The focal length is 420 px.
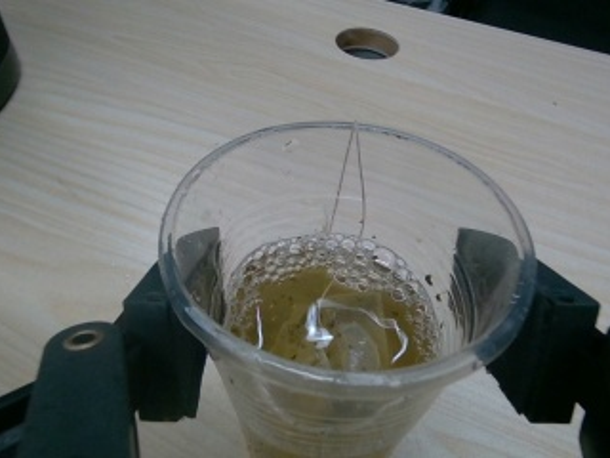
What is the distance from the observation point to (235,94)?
0.891ft

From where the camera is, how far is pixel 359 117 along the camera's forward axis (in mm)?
266

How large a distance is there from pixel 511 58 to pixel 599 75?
2.64 inches

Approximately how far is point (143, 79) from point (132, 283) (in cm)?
16.0

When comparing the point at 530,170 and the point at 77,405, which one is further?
the point at 530,170

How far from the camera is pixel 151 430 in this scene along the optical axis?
14.3 centimetres

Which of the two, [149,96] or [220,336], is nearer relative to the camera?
[220,336]

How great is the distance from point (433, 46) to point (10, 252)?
31.9 cm

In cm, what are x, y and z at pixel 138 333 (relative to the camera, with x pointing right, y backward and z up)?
(-2.9, -7.3, -1.8)

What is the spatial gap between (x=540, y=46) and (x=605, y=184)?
165 mm

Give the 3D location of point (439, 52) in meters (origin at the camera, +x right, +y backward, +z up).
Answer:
(0.106, -0.326, 0.139)

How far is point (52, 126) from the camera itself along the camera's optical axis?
23.9 centimetres

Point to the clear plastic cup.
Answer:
(345, 287)

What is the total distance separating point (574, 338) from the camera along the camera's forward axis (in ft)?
0.238

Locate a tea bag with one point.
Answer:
(345, 331)

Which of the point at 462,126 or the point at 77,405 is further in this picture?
the point at 462,126

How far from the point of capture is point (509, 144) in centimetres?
26.0

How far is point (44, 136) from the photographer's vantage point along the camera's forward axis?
9.18 inches

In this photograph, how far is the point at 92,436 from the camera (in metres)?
0.049
